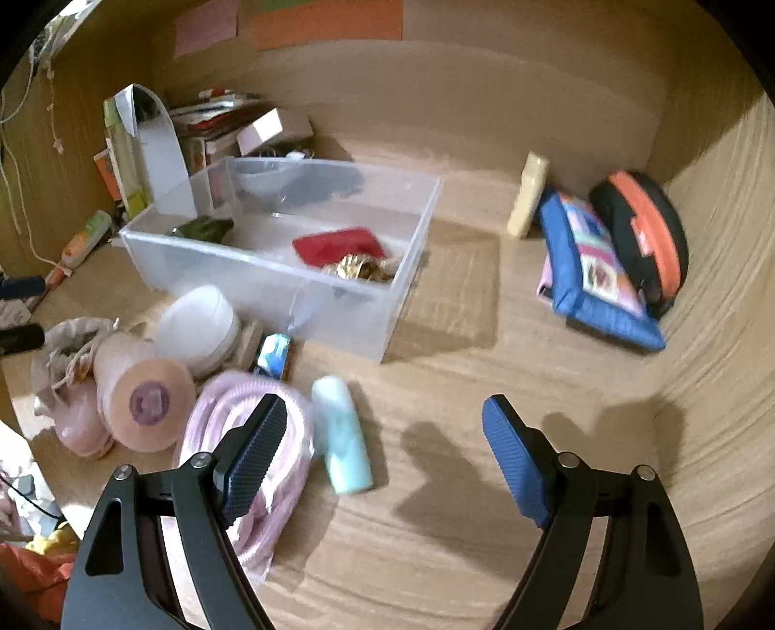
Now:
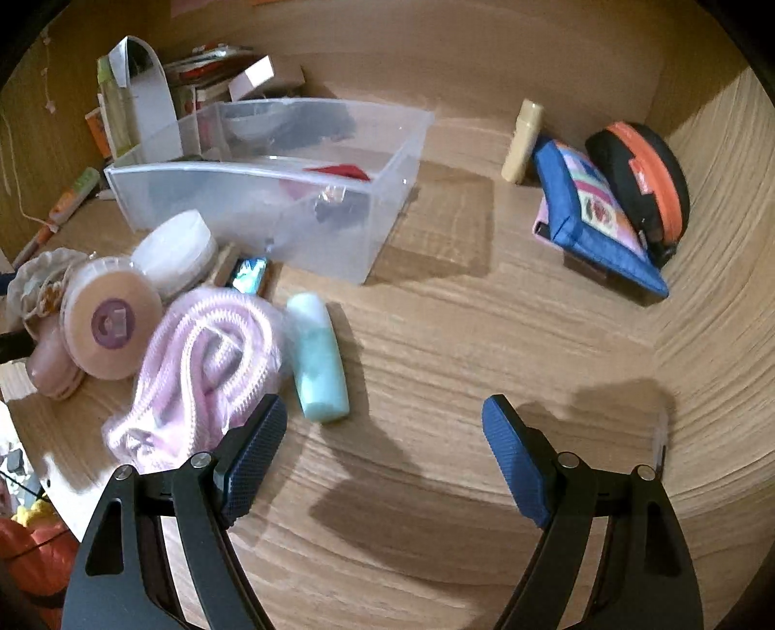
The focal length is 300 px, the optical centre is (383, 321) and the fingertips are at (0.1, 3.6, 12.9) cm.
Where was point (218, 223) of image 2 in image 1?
[238, 296]
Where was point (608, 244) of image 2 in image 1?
[607, 310]
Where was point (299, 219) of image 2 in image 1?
[317, 295]
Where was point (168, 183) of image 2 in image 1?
[187, 256]
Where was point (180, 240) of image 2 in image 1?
[206, 322]
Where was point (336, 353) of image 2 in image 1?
[359, 432]
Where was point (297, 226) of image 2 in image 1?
[316, 303]
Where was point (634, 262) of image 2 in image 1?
[632, 324]
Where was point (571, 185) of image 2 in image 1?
[574, 249]
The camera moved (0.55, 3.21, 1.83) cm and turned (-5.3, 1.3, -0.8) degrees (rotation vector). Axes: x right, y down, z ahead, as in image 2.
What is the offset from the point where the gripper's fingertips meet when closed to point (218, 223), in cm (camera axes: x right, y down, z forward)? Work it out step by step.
In image 1: (238, 296)
Lens distortion: too large to triangulate
Estimated depth ≈ 17.9 cm
Right of the camera ≈ -11.6 cm
Down from the camera ≈ -6.9 cm
From the fingertips = (right, down, depth) − fingertips = (-11.6, -6.9, 17.9) − (0.1, 3.6, 12.9) = (-11.7, -10.5, 5.0) cm
Is that point where the fingertips would close? no
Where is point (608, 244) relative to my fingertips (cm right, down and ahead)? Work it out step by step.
In image 1: (607, 310)
Lens distortion: too large to triangulate
Estimated depth ≈ 16.7 cm
Right of the camera ≈ 16.3 cm
Down from the camera ≈ -5.6 cm
From the fingertips = (right, down, depth) − fingertips = (16.3, -5.6, 16.7) − (0.1, 3.6, 12.9) = (16.2, -9.2, 3.8) cm
Is that point where the fingertips would close? no
